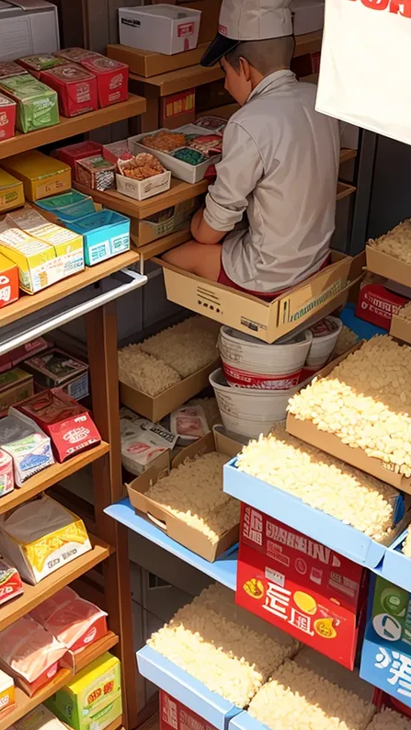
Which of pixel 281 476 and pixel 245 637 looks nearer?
pixel 281 476

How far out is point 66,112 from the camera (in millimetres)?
2224

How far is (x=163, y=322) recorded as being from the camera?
316cm

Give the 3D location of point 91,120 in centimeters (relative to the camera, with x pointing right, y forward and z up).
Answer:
(-30, 225, 63)

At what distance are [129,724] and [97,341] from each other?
5.08 ft

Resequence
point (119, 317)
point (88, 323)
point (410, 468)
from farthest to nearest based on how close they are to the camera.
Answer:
point (119, 317) > point (88, 323) > point (410, 468)

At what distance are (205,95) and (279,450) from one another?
132 centimetres

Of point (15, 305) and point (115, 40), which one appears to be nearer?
point (15, 305)

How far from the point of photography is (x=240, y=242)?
254 cm

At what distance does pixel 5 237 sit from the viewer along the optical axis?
6.97ft

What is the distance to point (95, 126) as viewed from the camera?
89.2 inches

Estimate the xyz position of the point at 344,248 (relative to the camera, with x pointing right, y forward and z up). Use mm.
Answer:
(551, 3450, 461)

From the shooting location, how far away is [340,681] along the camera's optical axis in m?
2.52

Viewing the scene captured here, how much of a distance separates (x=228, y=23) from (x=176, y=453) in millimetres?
1309

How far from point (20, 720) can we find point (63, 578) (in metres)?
0.60

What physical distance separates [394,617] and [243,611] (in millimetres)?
739

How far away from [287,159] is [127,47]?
23.4 inches

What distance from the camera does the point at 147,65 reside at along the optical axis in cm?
244

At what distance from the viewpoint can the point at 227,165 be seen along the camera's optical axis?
234 cm

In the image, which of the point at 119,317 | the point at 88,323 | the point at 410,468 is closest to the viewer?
the point at 410,468

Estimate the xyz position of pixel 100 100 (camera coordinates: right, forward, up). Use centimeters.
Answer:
(-28, 229, 70)

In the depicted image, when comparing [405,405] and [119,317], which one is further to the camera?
[119,317]

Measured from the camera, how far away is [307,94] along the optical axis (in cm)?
242
